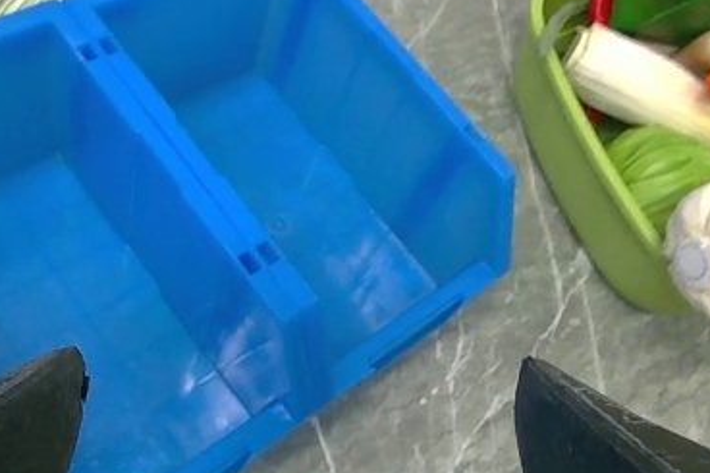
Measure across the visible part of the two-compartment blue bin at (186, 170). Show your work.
Real size ≈ 24.2 cm
Opposite edges: (24, 12), (298, 423)
Size in the image = √((298 - 24)² + (423 - 12)²) = 494 px
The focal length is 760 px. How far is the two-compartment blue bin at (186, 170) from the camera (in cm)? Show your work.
Distance = focal length × real size / size in the image = 760 × 24.2 / 494 = 37.2 cm
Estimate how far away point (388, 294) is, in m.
0.481
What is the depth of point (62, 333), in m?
0.415
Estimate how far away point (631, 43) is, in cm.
50.3
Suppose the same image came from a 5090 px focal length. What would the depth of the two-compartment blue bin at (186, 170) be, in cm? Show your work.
Distance = focal length × real size / size in the image = 5090 × 24.2 / 494 = 249.3 cm
